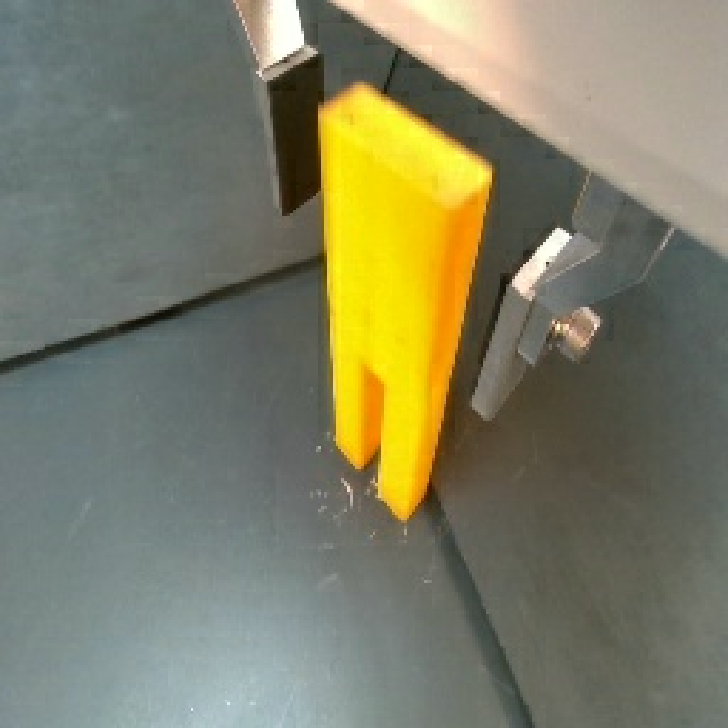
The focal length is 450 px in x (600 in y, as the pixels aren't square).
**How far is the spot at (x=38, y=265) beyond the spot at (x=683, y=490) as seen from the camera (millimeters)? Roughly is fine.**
107

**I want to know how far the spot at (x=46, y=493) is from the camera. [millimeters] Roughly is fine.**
240

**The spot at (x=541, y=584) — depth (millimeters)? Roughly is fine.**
188

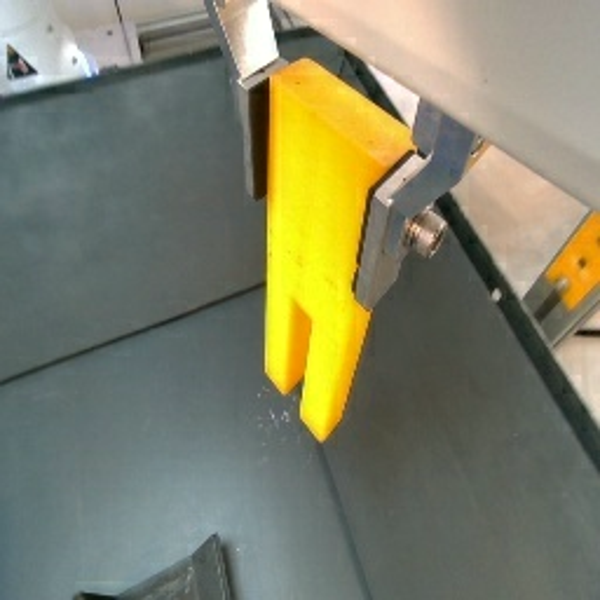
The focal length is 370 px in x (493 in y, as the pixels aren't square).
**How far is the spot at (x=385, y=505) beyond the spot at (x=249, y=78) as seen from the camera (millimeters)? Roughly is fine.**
210

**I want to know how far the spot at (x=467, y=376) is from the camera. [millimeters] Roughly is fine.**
308

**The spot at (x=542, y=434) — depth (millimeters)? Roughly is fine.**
270

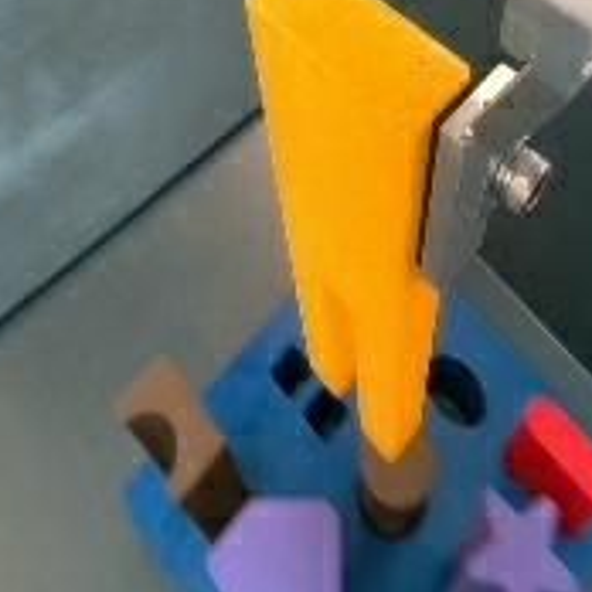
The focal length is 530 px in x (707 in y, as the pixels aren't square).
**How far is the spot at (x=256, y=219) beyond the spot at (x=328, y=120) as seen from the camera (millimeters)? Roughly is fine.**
345

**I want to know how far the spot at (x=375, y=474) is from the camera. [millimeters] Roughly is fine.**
279

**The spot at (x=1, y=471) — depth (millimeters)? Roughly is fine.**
406

